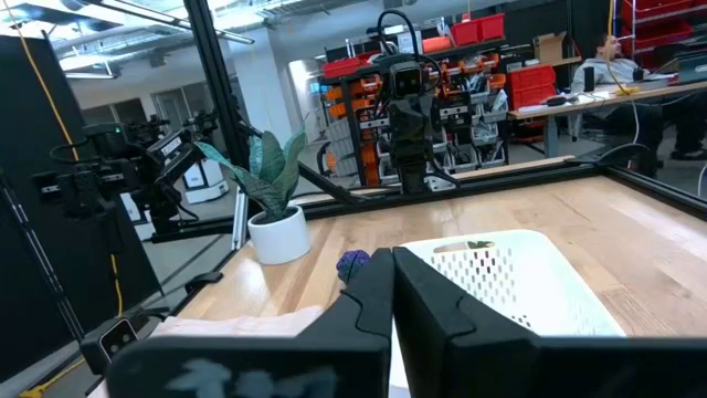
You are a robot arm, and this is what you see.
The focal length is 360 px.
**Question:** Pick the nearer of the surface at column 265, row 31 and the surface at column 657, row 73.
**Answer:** the surface at column 657, row 73

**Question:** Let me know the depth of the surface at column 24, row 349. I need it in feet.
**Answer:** 6.1 feet

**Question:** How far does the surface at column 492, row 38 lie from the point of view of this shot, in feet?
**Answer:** 6.9 feet

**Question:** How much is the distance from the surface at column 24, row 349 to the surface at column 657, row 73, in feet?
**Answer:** 13.1 feet

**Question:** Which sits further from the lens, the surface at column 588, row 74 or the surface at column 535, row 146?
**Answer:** the surface at column 535, row 146

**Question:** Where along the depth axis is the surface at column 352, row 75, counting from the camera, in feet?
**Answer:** 8.2 feet

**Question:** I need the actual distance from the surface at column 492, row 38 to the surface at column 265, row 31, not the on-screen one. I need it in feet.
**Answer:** 11.1 feet

